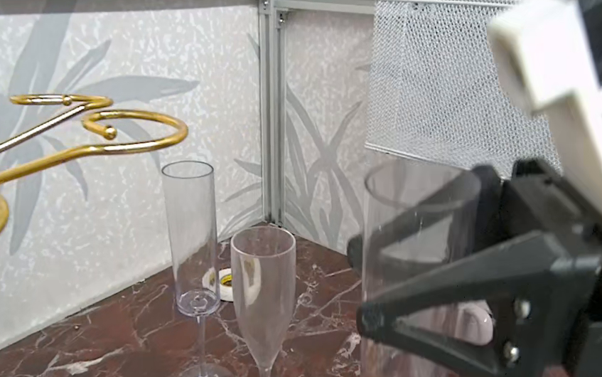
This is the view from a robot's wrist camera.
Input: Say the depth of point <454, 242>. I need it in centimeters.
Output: about 19.8 cm
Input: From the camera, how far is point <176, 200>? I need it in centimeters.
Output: about 43.4 cm
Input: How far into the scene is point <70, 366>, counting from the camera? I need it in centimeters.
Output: about 55.4 cm
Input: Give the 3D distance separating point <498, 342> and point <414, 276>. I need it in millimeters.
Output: about 45 mm
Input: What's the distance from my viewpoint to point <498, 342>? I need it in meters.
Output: about 0.191 m
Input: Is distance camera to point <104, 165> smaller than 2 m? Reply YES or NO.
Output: YES
